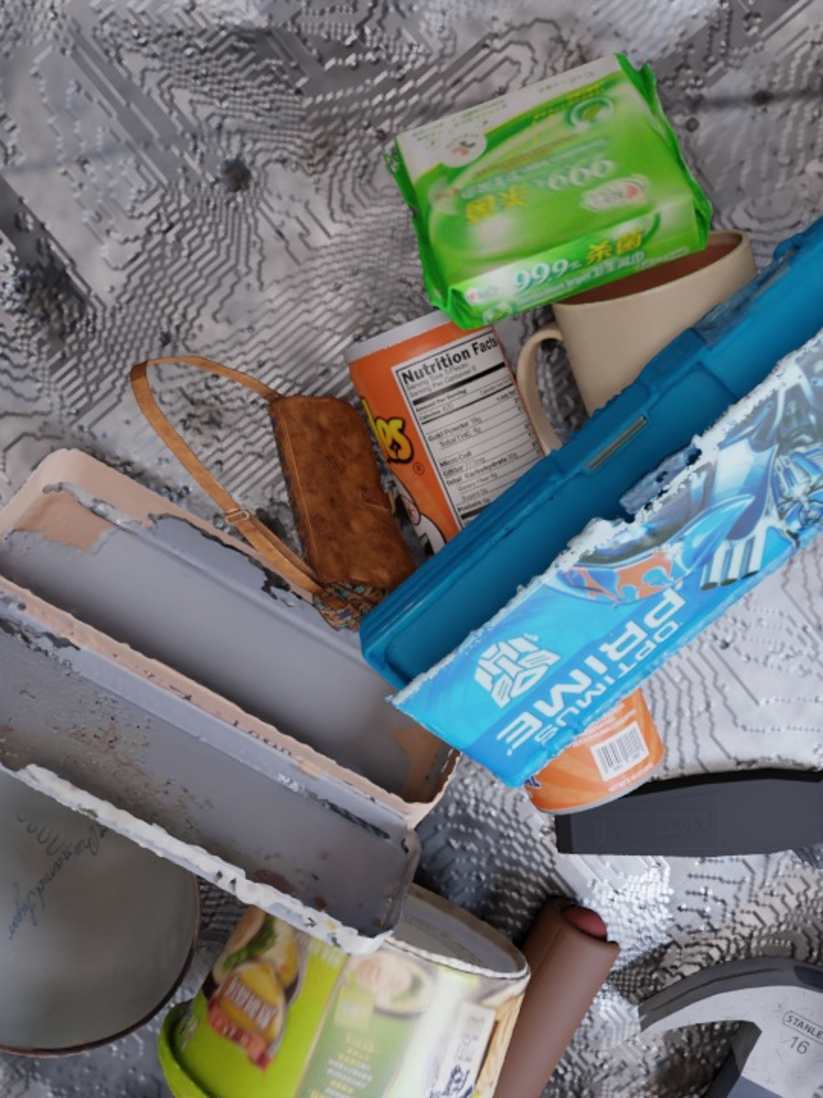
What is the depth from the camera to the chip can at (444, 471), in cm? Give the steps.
Opposite edges: (409, 321), (603, 804)
Physical span across the view ≈ 21.9 cm
Span in the image = √((603 − 409)² + (804 − 321)²) = 521 px
Focal length ≈ 1400 px
Distance = focal length × physical span ÷ span in the image = 1400 × 21.9 ÷ 521 = 58.8 cm
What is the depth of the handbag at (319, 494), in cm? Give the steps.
Opposite edges: (138, 362), (366, 614)
Physical span across the view ≈ 12.5 cm
Span in the image = √((366 − 138)² + (614 − 362)²) = 340 px
Distance = focal length × physical span ÷ span in the image = 1400 × 12.5 ÷ 340 = 51.5 cm
